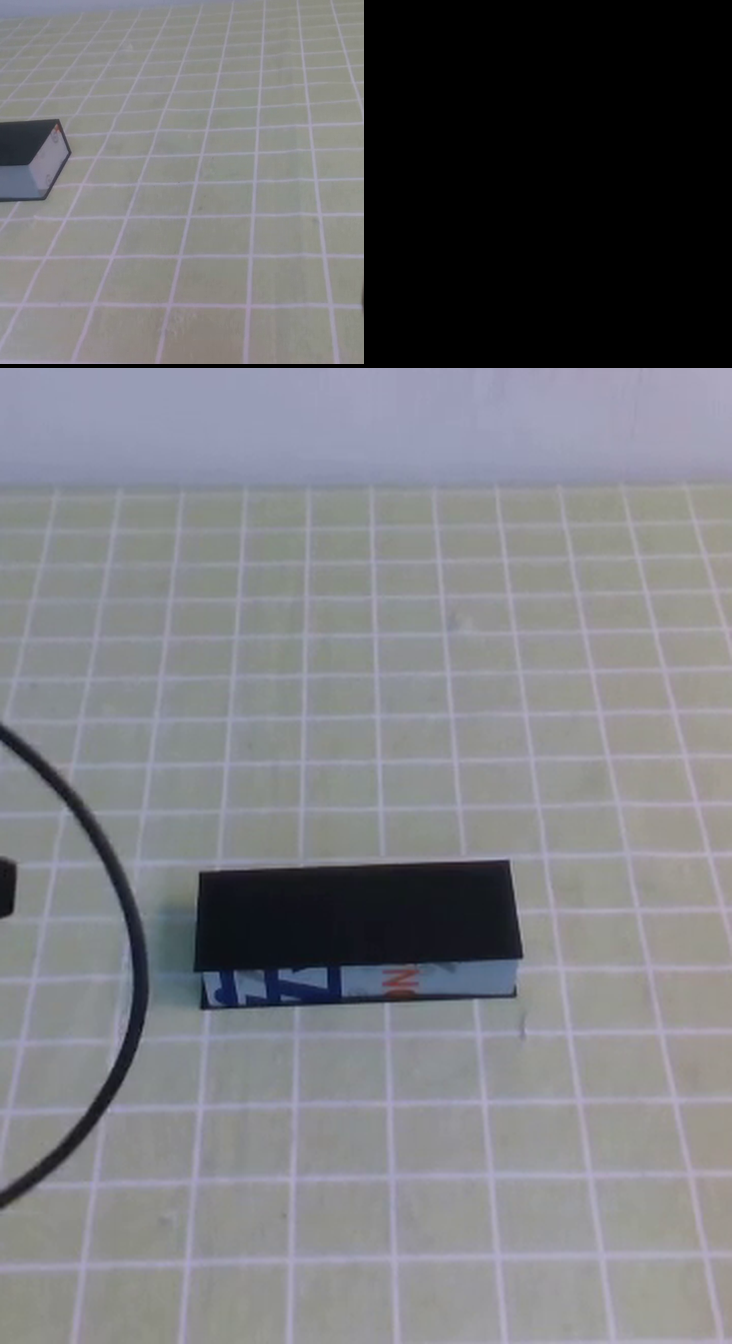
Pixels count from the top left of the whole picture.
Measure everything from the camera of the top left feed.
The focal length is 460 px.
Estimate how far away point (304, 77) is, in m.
0.514
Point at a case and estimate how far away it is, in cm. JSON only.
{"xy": [23, 160], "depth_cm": 36.6}
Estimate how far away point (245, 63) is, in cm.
55.6
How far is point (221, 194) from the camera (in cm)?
37.0
